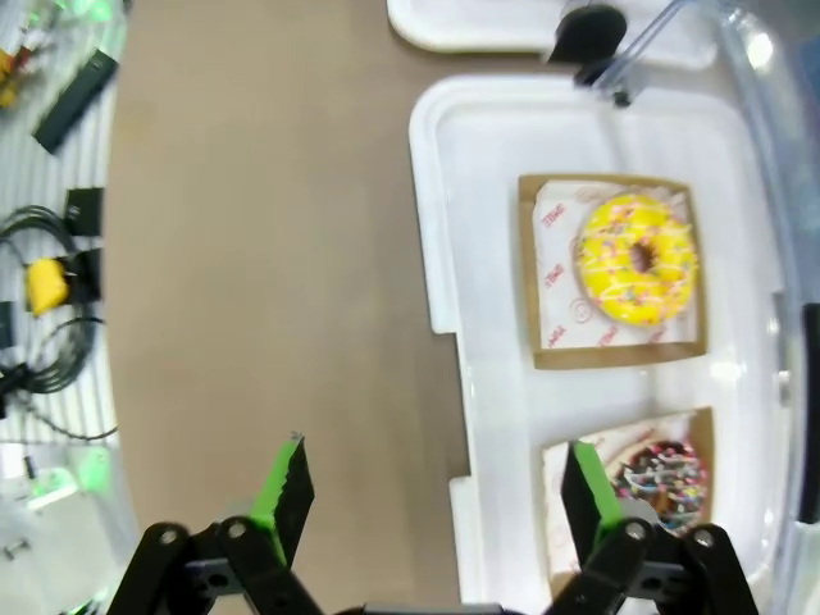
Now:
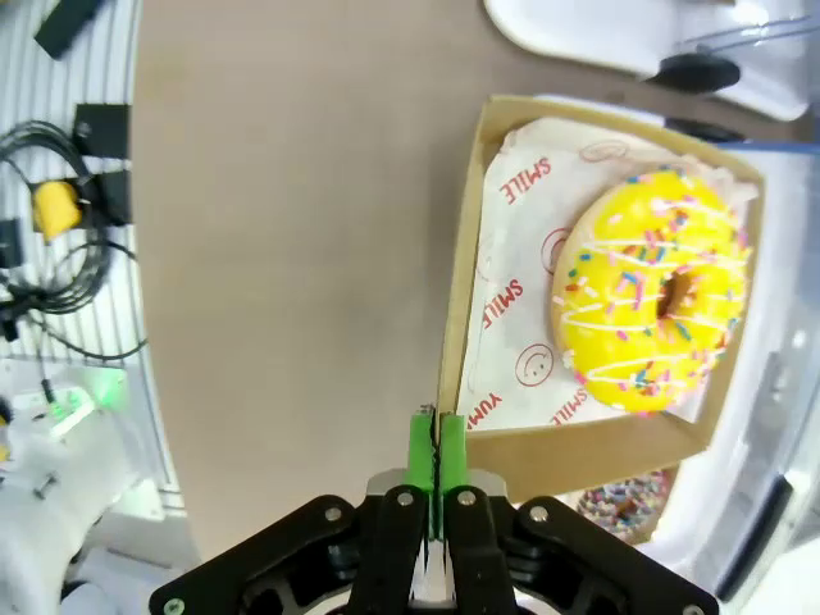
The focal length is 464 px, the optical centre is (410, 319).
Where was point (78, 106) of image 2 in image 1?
[69, 192]
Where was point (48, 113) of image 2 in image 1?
[43, 200]
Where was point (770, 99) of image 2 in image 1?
[677, 51]
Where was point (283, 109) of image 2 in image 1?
[234, 137]
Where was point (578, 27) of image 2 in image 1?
[477, 25]
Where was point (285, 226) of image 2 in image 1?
[238, 237]
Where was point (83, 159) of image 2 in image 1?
[73, 238]
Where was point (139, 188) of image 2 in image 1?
[110, 222]
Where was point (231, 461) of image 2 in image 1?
[197, 507]
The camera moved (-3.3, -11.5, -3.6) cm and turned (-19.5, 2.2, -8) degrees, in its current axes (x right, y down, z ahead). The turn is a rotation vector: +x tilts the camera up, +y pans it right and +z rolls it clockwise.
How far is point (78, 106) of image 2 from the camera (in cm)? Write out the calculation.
In image 1: (69, 192)
Lens distortion: too large to triangulate
Depth: about 37.7 cm
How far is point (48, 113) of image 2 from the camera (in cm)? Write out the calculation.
In image 1: (43, 200)
Lens distortion: too large to triangulate
Depth: about 38.3 cm
